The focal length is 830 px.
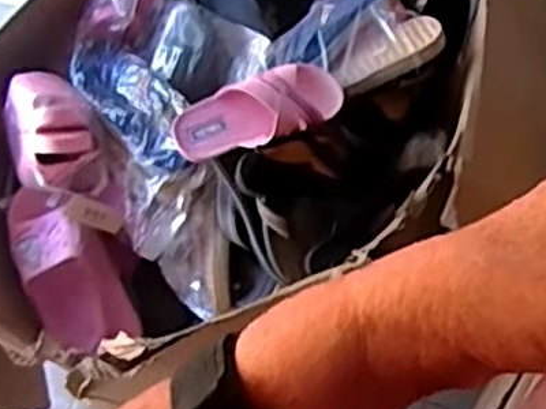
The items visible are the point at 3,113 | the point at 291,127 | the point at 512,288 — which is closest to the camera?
the point at 512,288

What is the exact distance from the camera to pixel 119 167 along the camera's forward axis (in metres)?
1.203

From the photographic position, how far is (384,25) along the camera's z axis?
1.198 meters

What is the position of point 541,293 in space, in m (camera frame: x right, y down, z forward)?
(0.071, 0.024, 0.214)

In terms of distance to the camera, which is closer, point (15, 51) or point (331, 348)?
point (331, 348)

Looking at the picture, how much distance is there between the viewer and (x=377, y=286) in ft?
0.771

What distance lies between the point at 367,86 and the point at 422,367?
3.201 feet

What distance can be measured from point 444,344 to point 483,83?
1.031 meters

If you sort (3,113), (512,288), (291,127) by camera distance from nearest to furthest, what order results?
(512,288) → (291,127) → (3,113)

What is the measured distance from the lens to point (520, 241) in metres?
0.228

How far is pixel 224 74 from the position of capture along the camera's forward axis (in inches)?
49.50

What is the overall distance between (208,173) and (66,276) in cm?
23.8

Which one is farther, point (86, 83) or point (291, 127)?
point (86, 83)

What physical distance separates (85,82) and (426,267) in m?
1.079

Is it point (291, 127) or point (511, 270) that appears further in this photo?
point (291, 127)

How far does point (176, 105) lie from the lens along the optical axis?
1180mm

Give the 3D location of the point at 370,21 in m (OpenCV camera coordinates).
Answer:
(0.142, -0.266, 1.202)

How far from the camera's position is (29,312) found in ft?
3.960

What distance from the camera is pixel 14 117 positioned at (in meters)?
1.201

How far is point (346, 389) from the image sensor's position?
23.6 centimetres

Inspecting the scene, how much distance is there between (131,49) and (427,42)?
454mm

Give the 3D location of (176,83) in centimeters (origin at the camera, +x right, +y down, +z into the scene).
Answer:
(-13.7, -17.4, 123.0)

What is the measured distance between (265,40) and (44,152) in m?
0.349
